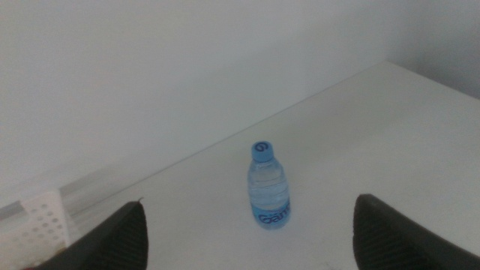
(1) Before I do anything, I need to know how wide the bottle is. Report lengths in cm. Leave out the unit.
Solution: 5.8
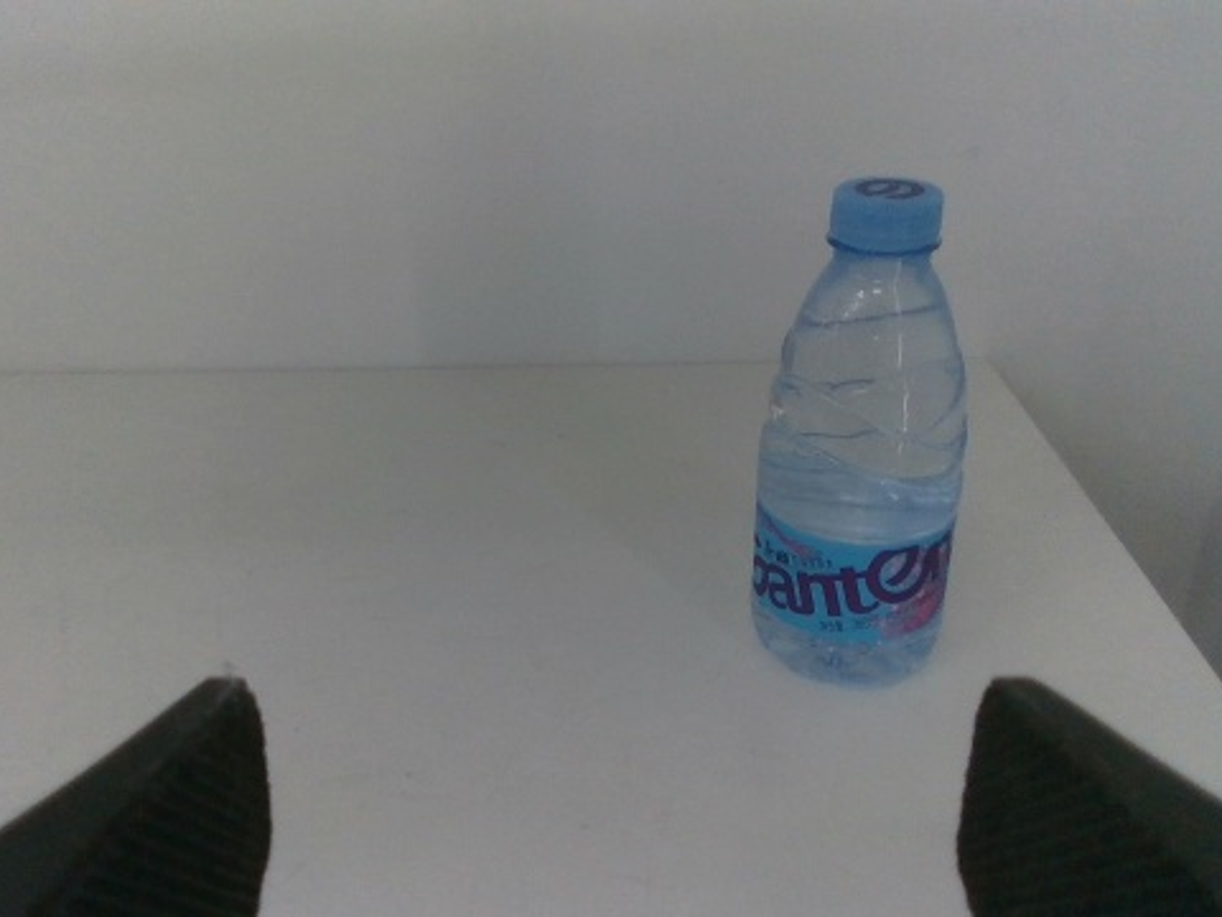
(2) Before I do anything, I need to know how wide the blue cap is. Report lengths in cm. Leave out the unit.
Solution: 3.1
